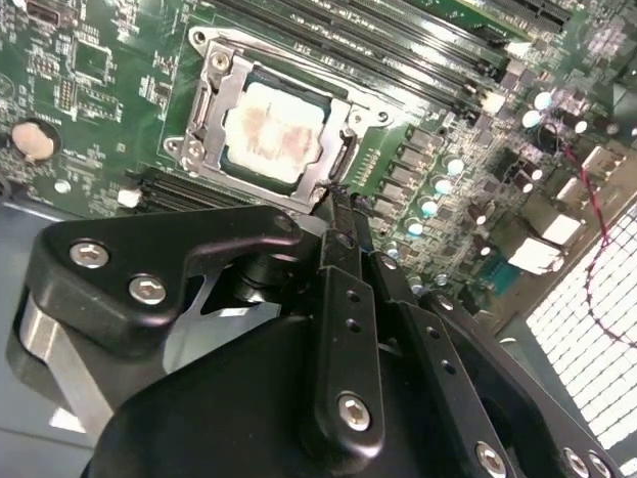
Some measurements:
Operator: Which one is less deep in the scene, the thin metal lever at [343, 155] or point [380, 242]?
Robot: the thin metal lever at [343, 155]
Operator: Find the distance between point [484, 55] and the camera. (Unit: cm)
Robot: around 18.2 cm
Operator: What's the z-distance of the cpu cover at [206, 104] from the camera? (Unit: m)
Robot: around 0.192 m
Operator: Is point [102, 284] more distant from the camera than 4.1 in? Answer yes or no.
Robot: no
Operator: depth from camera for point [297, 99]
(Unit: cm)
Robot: around 18.9 cm
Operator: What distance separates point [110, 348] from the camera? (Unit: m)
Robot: around 0.067 m
